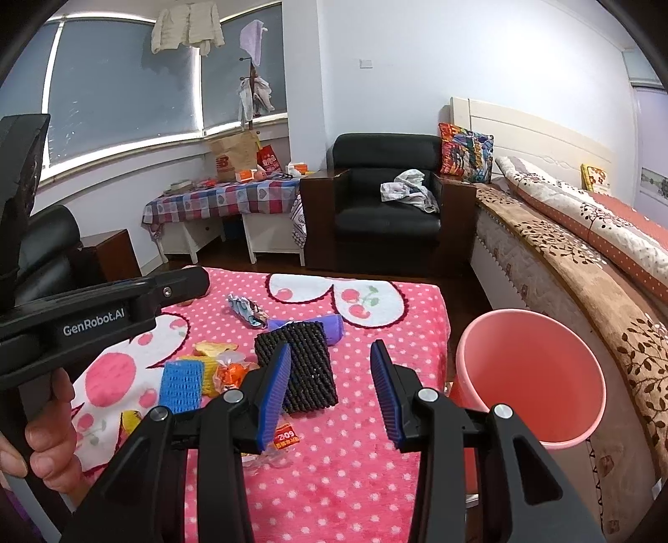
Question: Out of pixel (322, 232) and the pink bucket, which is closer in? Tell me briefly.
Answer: Going with the pink bucket.

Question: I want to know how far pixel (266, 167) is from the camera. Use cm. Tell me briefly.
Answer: 184 cm, roughly.

